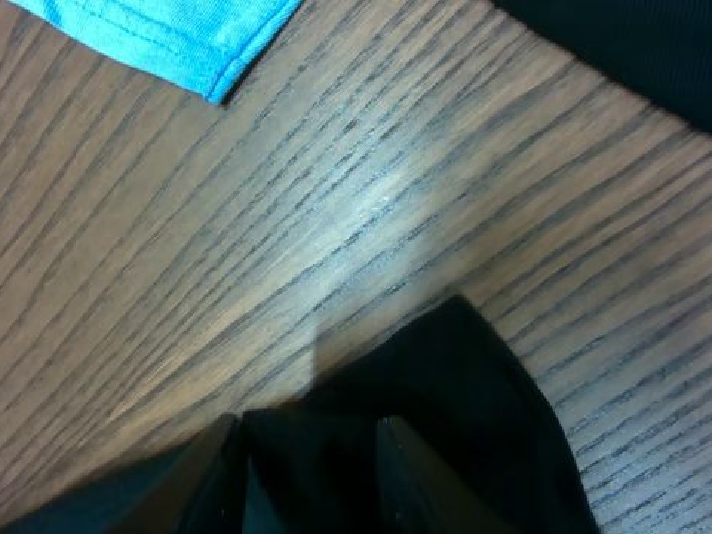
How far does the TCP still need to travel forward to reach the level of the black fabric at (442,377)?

0.031 meters

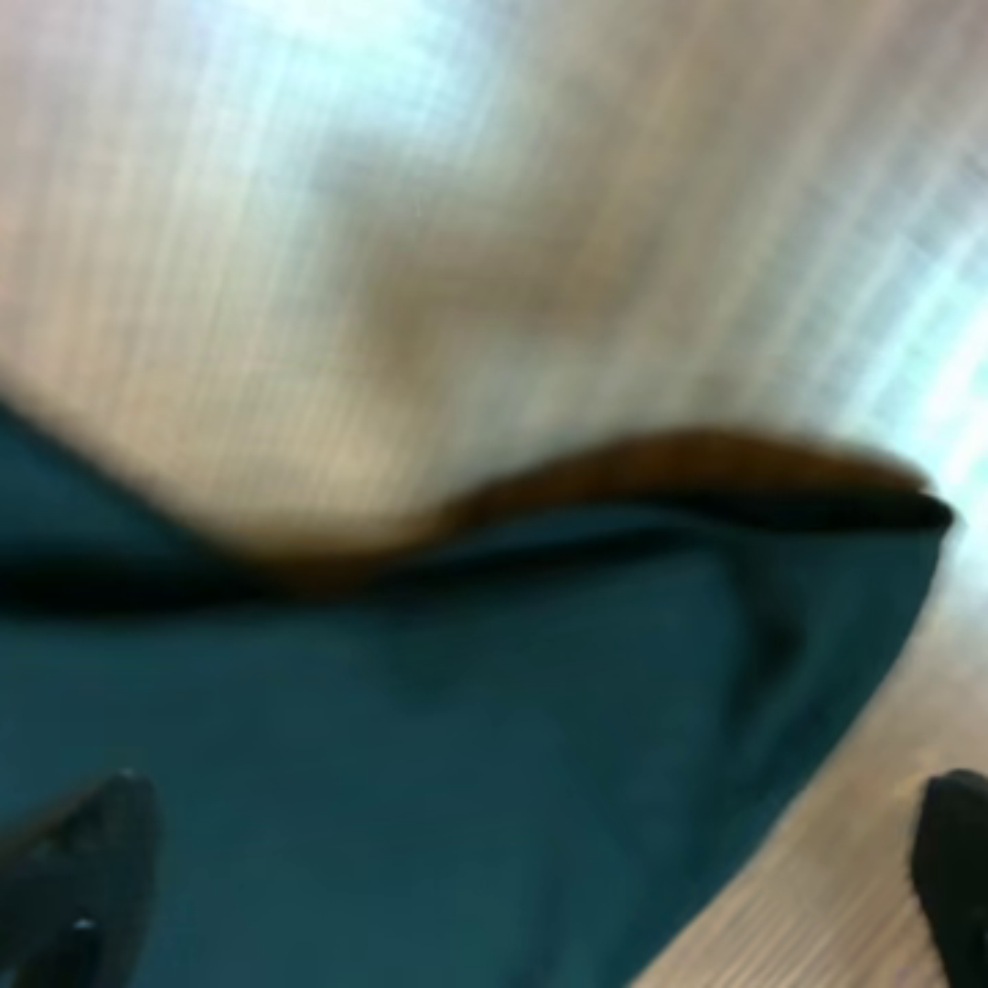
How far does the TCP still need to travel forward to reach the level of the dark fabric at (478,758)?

0.089 meters

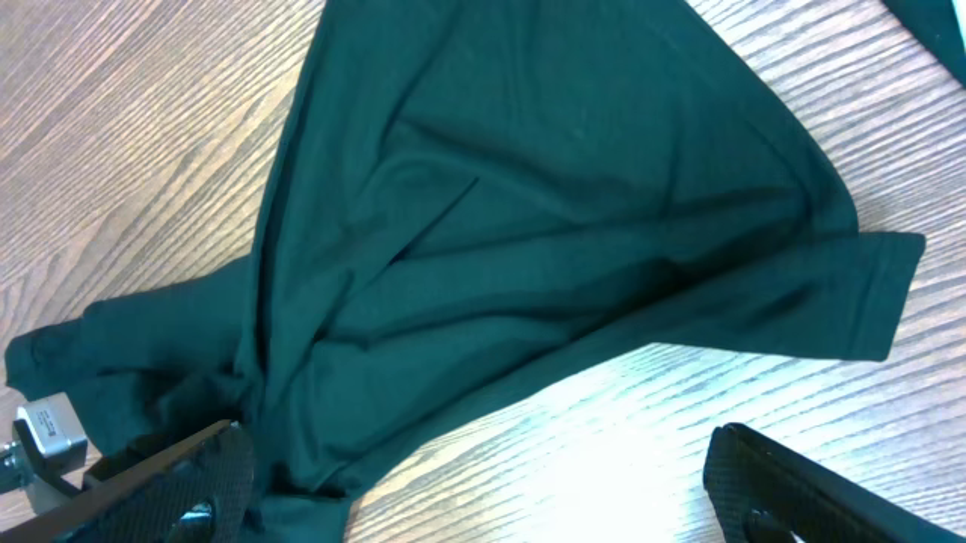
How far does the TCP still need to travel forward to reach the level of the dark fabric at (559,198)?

0.215 meters

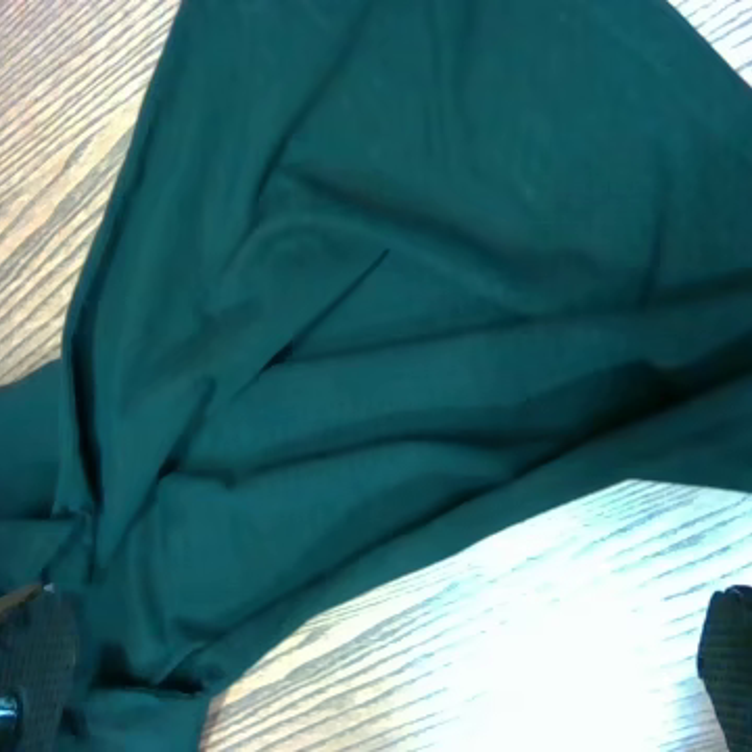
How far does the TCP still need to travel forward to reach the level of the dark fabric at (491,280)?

0.215 meters

